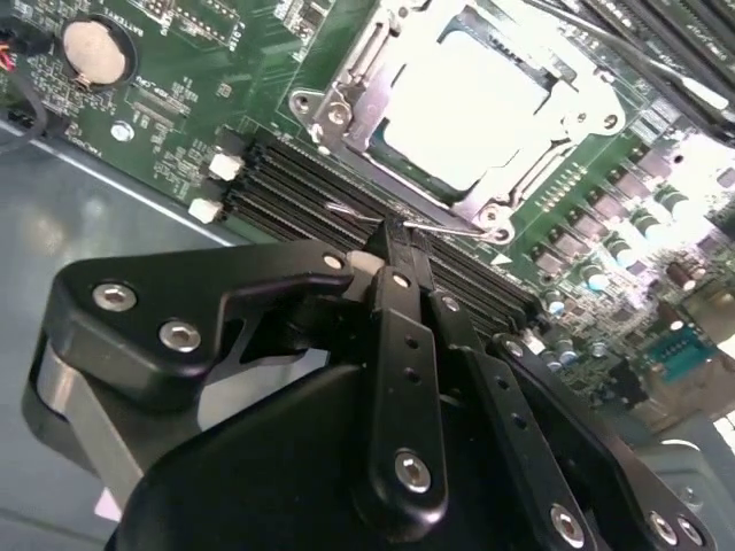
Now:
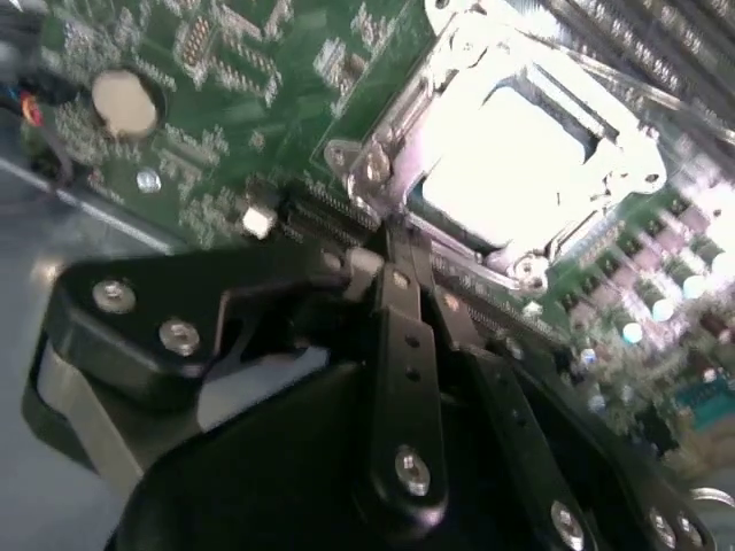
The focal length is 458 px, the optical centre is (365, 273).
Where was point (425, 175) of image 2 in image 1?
[386, 121]
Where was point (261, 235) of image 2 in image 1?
[229, 181]
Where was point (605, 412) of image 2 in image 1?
[579, 367]
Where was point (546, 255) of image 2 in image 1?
[509, 204]
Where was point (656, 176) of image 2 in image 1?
[614, 118]
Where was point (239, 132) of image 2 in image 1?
[207, 83]
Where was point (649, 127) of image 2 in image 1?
[604, 72]
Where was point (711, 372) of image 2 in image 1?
[678, 324]
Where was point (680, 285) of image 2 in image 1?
[645, 235]
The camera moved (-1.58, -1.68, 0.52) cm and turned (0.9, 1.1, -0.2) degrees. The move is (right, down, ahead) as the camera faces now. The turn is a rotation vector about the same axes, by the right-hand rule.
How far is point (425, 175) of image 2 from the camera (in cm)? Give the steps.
In image 1: (386, 121)
Lens distortion: small
Corrected for the turn = (386, 121) rotated by (-0.9, -1.1, 0.2) degrees = (378, 129)
Shift in x = 378 - 425 = -47 px
Pixels from centre = 378 - 365 = 13 px
Depth = (focal length · move right - pixels from centre · move ahead) / shift = (458 · (-1.58) - 13 · 0.52) / (-47) = (-723.64 - 6.76) / (-47) = -730.4 / (-47) = 15.5 cm
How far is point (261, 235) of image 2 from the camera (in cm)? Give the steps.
In image 1: (229, 181)
Lens distortion: small
Corrected for the turn = (229, 181) rotated by (-0.9, -1.1, 0.2) degrees = (220, 187)
Shift in y = 187 - 235 = -48 px
Pixels from centre = 187 - 273 = -86 px
Depth = (focal length · move down - pixels from centre · move ahead) / shift = (458 · (-1.68) - (-86) · 0.52) / (-48) = (-769.44 - (-44.72)) / (-48) = -724.72 / (-48) = 15.1 cm
